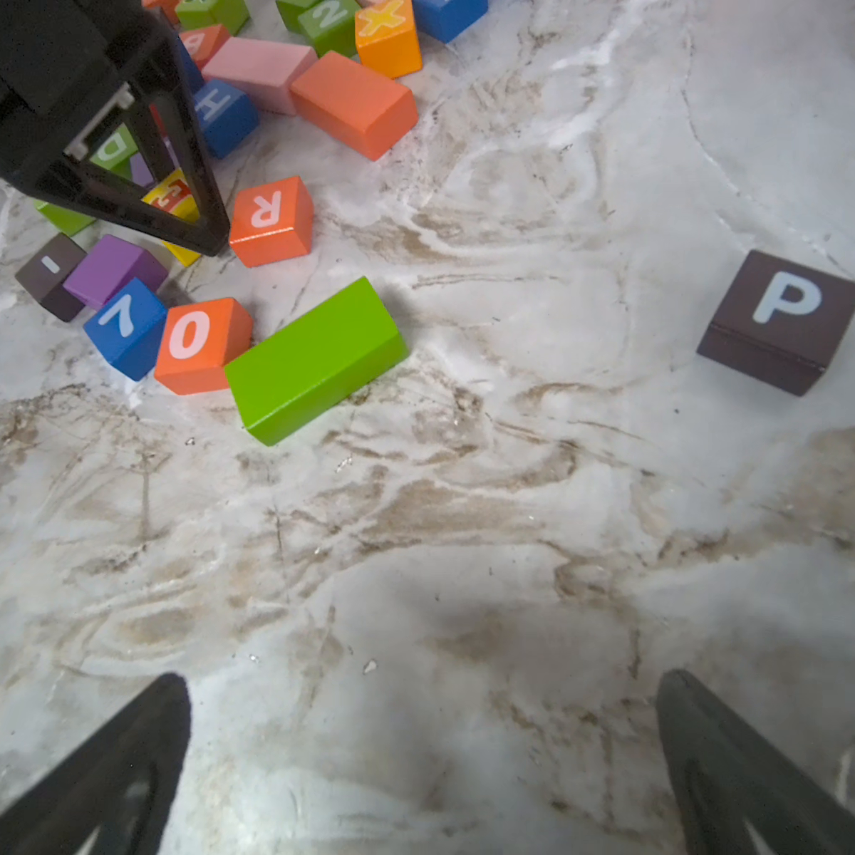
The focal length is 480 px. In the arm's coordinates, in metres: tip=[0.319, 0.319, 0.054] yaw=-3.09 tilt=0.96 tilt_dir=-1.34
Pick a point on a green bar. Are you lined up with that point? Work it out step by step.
Green bar: pixel (316, 358)
Where the gripper would land if lowered vertically: (462, 698)
Error right in the image ≈ -0.043 m
Error up in the image ≈ 0.094 m
Image right, in the arm's axes = (cos(yaw), sin(yaw)) = (cos(-3.09), sin(-3.09)) = (-0.999, -0.052)
Image up, in the arm's axes = (-sin(yaw), cos(yaw)) = (0.052, -0.999)
Move = error right · image right + error up · image up = -0.043 · (-0.999, -0.052) + 0.094 · (0.052, -0.999) = (0.048, -0.092) m
New position = tip + move = (0.319, 0.319) + (0.048, -0.092) = (0.367, 0.227) m
Length of the move = √(0.048² + (-0.092)²) = 0.104 m
Lined up (within 0.02 m)? 0.104 ≥ 0.02, so no
